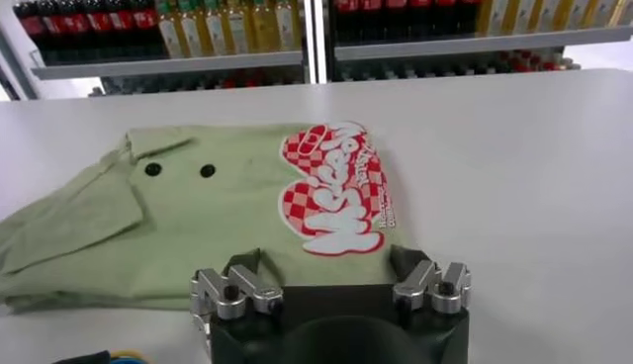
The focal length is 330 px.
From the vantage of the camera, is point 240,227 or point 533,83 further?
point 533,83

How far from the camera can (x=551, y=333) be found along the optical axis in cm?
18.8

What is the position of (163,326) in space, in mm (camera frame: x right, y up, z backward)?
(-100, -90, -208)

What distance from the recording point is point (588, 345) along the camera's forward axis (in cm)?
18.2

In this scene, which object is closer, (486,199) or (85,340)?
(85,340)

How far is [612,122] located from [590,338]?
316 millimetres

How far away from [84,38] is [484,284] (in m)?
1.28

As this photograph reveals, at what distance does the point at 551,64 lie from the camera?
1074 mm

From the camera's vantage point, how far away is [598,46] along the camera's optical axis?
1.36 m

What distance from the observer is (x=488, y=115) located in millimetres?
414

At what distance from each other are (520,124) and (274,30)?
2.680ft

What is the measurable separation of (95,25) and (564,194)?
1.25 meters

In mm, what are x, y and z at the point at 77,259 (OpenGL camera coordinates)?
(-175, -53, -235)

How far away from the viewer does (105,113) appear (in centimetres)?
50.1

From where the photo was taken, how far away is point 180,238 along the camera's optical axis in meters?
0.25

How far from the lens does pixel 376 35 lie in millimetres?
999

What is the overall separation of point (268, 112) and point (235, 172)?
18.8 centimetres

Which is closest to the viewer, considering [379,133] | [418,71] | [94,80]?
[379,133]

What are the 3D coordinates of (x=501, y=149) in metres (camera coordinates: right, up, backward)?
(0.194, 0.038, -0.349)

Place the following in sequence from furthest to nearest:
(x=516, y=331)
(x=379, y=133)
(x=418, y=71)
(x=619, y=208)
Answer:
(x=418, y=71) > (x=379, y=133) > (x=619, y=208) > (x=516, y=331)

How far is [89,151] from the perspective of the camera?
406mm

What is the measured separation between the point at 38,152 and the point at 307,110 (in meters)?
0.35

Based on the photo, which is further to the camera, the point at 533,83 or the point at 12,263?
the point at 533,83
